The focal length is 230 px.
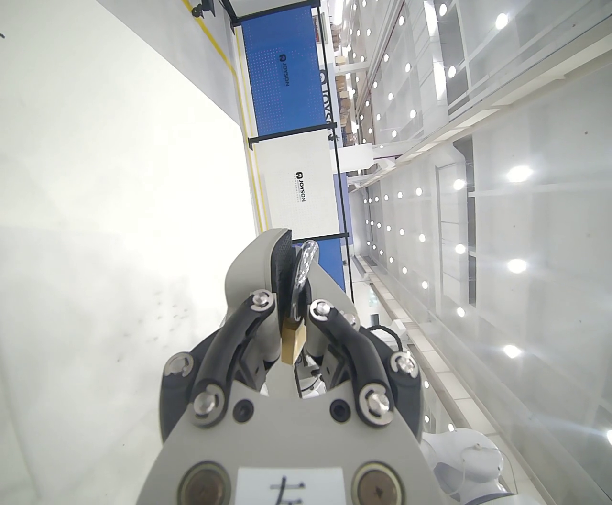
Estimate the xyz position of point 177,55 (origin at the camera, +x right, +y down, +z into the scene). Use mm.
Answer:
(-839, -1374, 1504)

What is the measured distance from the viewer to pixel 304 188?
300.3 centimetres

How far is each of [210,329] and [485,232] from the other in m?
9.364

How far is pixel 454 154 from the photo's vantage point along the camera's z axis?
799.4cm

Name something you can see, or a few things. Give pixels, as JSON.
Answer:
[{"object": "silver shackle", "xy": [307, 266]}]

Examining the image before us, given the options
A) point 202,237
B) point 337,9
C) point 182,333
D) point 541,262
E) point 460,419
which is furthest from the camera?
point 337,9

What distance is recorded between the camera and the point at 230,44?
2.509 m

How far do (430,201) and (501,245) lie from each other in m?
3.282

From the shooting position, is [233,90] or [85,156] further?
[233,90]

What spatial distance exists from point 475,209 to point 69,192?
9.752 meters

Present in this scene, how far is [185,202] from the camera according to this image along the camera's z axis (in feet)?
1.158

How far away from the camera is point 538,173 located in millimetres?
5420

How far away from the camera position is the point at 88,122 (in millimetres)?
201

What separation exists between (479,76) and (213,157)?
9.095 metres

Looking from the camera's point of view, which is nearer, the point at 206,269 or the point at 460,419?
the point at 206,269

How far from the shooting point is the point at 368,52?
948.3 cm

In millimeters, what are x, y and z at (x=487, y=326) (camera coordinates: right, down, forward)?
(6311, 2474, 7284)

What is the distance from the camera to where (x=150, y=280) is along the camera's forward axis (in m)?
0.270
